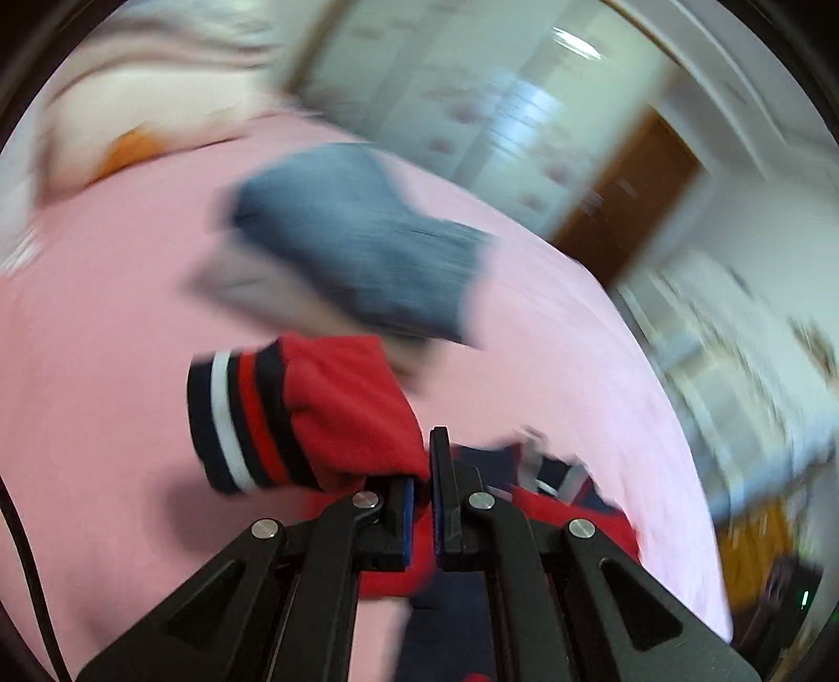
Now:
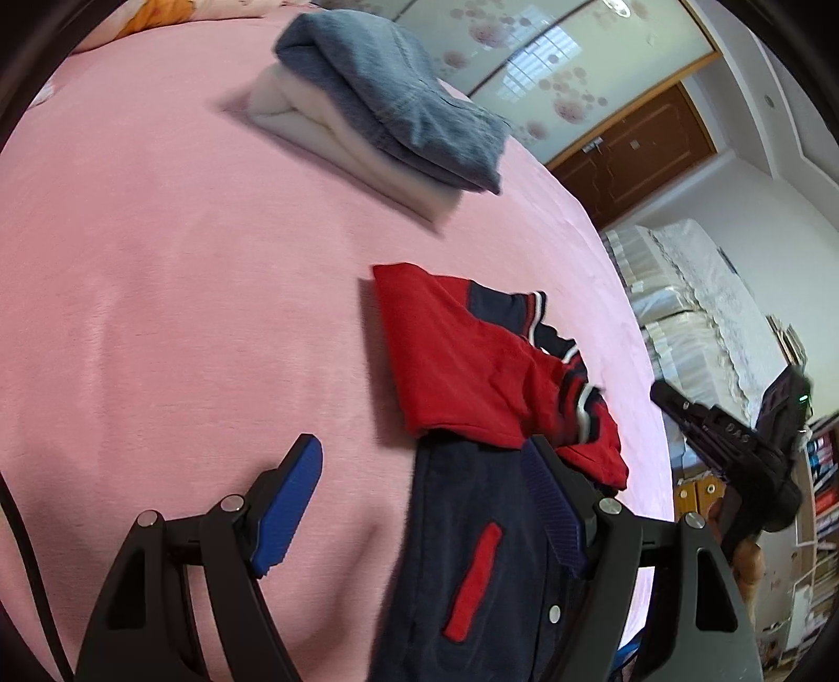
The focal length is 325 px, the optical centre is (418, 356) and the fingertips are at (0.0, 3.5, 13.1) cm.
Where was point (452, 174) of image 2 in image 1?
[414, 336]
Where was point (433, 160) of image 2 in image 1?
[392, 323]
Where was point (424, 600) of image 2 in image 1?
out of view
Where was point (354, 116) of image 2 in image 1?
[312, 287]
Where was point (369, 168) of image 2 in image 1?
[340, 334]
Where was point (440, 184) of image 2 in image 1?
[410, 339]
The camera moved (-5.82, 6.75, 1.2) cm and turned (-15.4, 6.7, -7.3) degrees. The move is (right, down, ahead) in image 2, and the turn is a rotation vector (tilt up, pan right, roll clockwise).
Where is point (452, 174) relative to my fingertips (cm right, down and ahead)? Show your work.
Same point in image 1: (414, 336)
Lens distortion: large, but it has little effect on this depth
With the camera's turn undone = (414, 336) rotated by (15.4, -6.7, 7.3) degrees = (383, 241)
Shift in x = 383 - 452 = -69 px
Pixels from centre = 383 - 418 = -35 px
Depth = (focal length * move right - pixels from centre * move ahead) / shift = (325 * (-5.82) - (-35) * 1.2) / (-69) = (-1891.5 - (-42)) / (-69) = -1849.5 / (-69) = 26.8 cm
Right of the camera ~ 3.2 cm
Down from the camera ~ -17.0 cm
From the fingertips = (right, down, depth) - fingertips = (3.2, -17.0, 26.8) - (0.0, 3.5, 13.1) = (3.2, -20.5, 13.7) cm
Between the fingers? no
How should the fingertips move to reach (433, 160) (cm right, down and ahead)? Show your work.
Same point in image 1: (392, 323)
Lens distortion: large, but it has little effect on this depth
With the camera's turn undone = (392, 323) rotated by (15.4, -6.7, 7.3) degrees = (361, 223)
Shift in x = 361 - 433 = -72 px
Pixels from centre = 361 - 418 = -57 px
Depth = (focal length * move right - pixels from centre * move ahead) / shift = (325 * (-5.82) - (-57) * 1.2) / (-72) = (-1891.5 - (-68.4)) / (-72) = -1823.1 / (-72) = 25.3 cm
Right of the camera ~ 1.3 cm
Down from the camera ~ -17.7 cm
From the fingertips = (right, down, depth) - fingertips = (1.3, -17.7, 25.3) - (0.0, 3.5, 13.1) = (1.3, -21.2, 12.2) cm
Between the fingers? no
